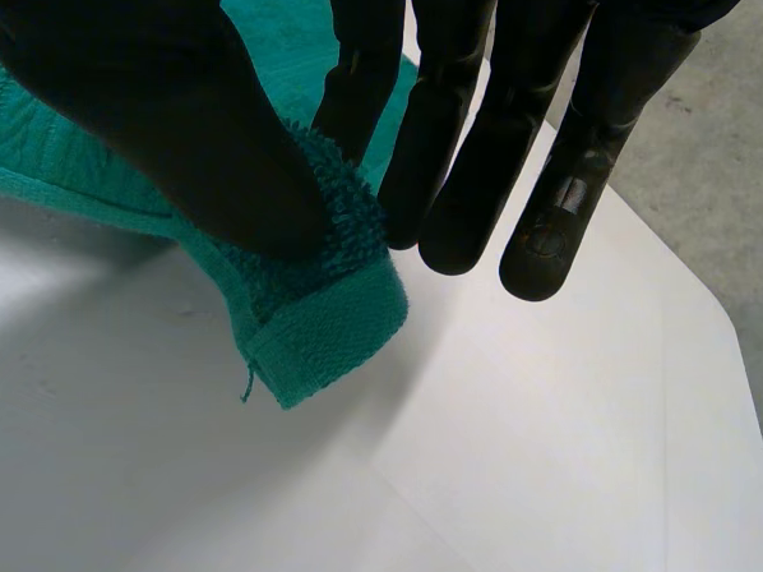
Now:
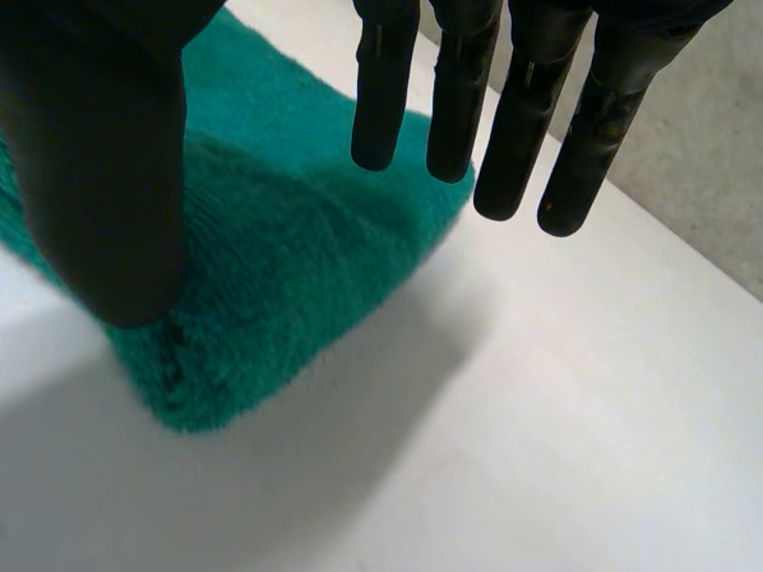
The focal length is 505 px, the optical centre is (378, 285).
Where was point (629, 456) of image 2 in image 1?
[456, 346]
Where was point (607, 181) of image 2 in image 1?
hidden
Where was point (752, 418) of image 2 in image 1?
[596, 324]
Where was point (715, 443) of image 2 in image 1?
[549, 342]
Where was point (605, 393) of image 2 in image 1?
[448, 290]
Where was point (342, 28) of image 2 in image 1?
out of view
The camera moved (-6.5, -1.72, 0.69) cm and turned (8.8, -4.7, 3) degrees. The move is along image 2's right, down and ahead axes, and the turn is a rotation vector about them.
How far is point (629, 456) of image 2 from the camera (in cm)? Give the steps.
Same point in image 1: (456, 346)
Lens distortion: small
With the camera's turn undone = (456, 346) rotated by (-8.8, 4.7, -3) degrees = (508, 423)
Shift in x = 508 - 629 = -121 px
Pixels from centre = 508 - 378 = 130 px
Depth = (focal length · move right - pixels from centre · move ahead) / shift = (505 · (-6.5) - 130 · 0.69) / (-121) = (-3282.5 - 89.7) / (-121) = -3372.2 / (-121) = 27.9 cm
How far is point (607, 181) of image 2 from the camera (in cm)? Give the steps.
Same point in image 1: hidden, so can't triangulate
Depth by eye ≈ 60.7 cm
